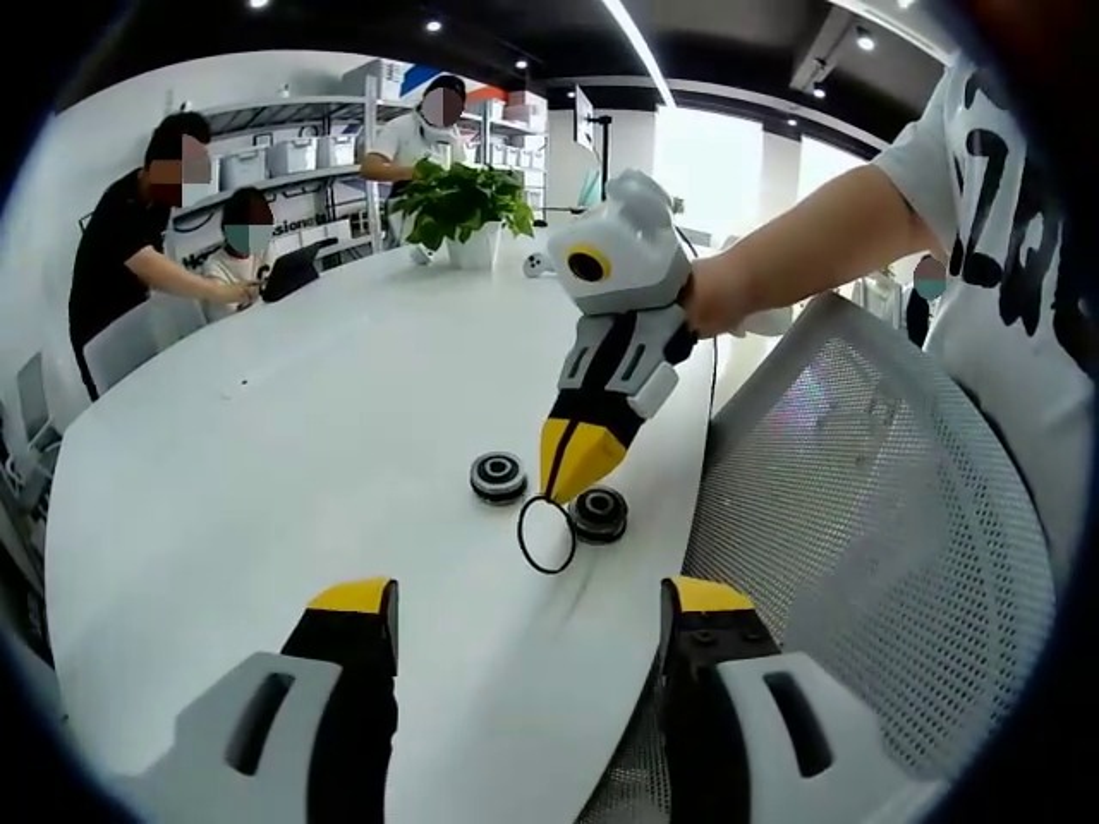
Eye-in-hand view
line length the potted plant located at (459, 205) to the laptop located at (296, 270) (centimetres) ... 52.4
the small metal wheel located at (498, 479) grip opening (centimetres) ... 4.0
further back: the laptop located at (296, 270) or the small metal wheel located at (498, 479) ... laptop
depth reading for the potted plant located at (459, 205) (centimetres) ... 72.7
